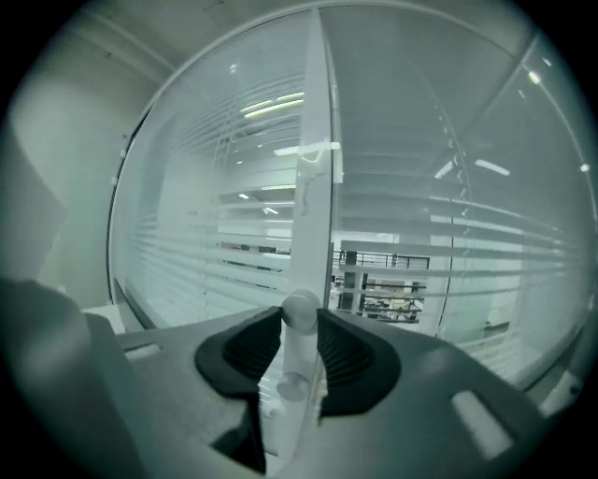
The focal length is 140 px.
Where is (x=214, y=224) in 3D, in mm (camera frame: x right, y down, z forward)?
(-124, -19, 186)

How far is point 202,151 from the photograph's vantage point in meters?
0.217

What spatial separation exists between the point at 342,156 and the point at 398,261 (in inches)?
4.77

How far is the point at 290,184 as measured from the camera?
0.157 metres

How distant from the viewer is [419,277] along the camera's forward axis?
113 mm

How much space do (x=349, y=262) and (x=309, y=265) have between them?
43 millimetres

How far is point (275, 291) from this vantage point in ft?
0.504

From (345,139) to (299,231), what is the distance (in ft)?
0.379

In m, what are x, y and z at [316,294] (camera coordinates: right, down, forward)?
(0.014, 0.047, 0.114)

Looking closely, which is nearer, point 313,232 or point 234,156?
point 313,232

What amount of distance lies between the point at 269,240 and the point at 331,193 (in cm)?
8.7

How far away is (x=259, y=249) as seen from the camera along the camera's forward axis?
0.537 feet

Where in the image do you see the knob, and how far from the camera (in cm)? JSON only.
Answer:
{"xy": [301, 312], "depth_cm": 10.9}

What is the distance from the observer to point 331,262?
12.0 centimetres

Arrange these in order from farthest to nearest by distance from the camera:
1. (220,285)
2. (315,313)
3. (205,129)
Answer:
(205,129) > (220,285) > (315,313)

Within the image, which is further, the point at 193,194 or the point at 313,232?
the point at 193,194

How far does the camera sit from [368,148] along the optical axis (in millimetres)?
127

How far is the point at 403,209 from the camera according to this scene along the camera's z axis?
119 mm
